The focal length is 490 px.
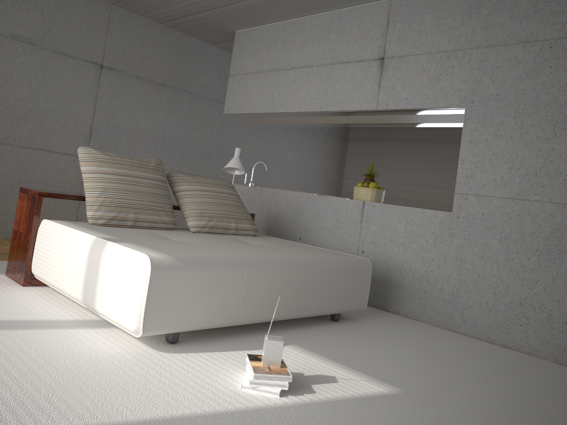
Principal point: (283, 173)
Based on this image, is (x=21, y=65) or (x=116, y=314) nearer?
(x=116, y=314)

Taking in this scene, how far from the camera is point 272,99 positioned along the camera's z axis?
6148mm

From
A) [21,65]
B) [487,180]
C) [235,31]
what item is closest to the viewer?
[487,180]

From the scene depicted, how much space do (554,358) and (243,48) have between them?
503 centimetres

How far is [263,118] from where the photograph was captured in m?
6.67

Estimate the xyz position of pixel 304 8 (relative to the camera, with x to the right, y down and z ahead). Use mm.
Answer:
(241, -1920, 5680)

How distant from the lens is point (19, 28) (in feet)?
18.7

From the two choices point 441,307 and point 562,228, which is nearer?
point 562,228

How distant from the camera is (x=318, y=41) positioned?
226 inches

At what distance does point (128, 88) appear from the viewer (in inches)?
264

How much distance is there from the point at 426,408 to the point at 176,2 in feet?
17.4

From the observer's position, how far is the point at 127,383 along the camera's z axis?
7.24 ft

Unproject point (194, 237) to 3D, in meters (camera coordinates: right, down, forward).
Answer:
(-0.70, 0.51, 3.87)

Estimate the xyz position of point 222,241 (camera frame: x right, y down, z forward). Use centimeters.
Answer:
(-48, 54, 387)

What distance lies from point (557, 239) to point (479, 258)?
0.62 meters

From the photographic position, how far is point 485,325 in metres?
4.02

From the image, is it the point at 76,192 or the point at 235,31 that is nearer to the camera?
the point at 76,192

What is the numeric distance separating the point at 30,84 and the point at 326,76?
3513 millimetres

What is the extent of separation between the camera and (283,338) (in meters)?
3.27

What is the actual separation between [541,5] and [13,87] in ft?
18.2

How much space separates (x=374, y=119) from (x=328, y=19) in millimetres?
1284

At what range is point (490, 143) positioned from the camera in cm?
419

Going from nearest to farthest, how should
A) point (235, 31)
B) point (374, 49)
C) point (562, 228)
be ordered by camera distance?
point (562, 228)
point (374, 49)
point (235, 31)
